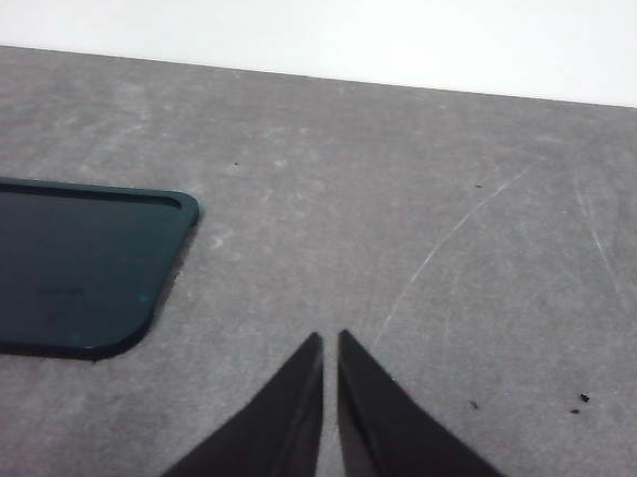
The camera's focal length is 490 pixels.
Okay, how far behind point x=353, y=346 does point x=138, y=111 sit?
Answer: 41.8 cm behind.
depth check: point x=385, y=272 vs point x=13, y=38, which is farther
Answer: The farther one is point x=13, y=38.
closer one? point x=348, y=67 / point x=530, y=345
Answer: Point x=530, y=345 is closer to the camera.
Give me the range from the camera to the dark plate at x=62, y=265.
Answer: Maybe 31.1 cm.
